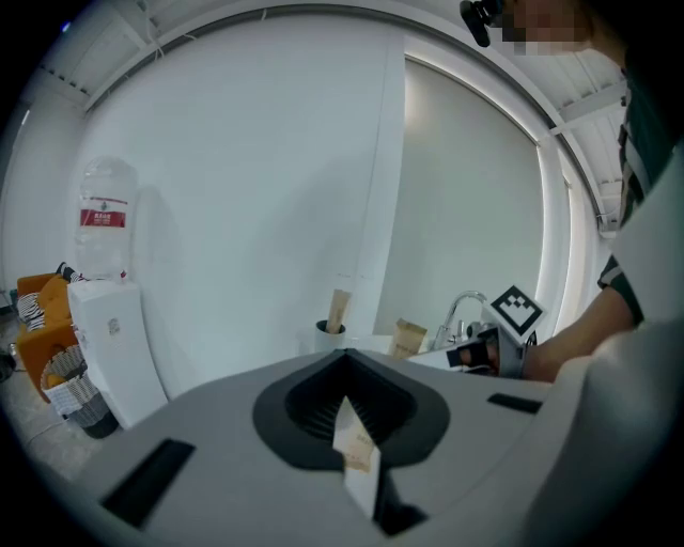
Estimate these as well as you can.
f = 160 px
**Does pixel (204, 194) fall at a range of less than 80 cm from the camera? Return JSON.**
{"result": true}

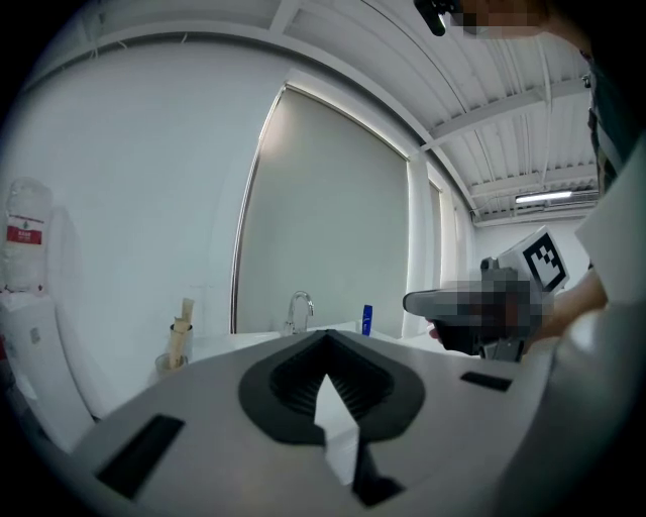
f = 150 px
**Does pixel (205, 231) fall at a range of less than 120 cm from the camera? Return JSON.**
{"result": true}

